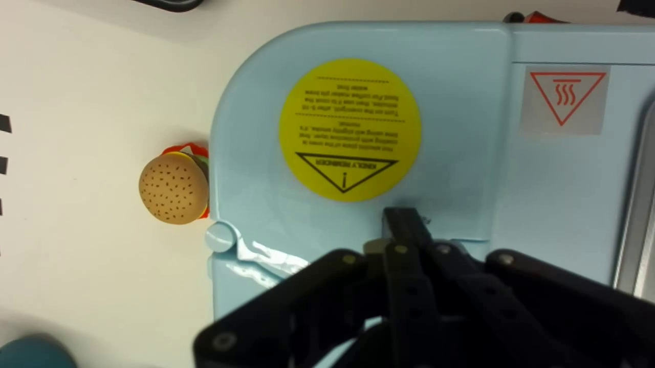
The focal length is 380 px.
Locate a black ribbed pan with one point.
Not in view.

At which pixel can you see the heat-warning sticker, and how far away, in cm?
566,100, 16.8 cm

